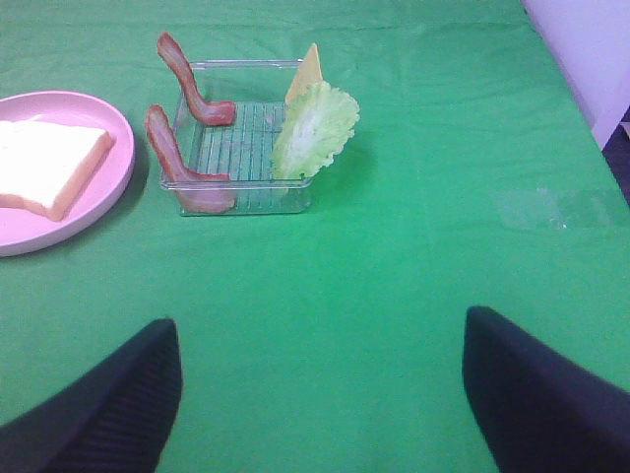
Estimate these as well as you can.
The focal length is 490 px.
the lettuce at (322, 115) sideways correction = 0.6 in right.
TCP to the lettuce at (322, 115) along tool axis = 14.0 in.
gripper advance to level with the slice at (49, 160) = 13.7 in.
viewer distance to the plate at (27, 232) = 16.9 in.
sideways alignment to the slice at (49, 160) = 9.3 in left.
the plate at (27, 232) left-right offset = 9.6 in left.
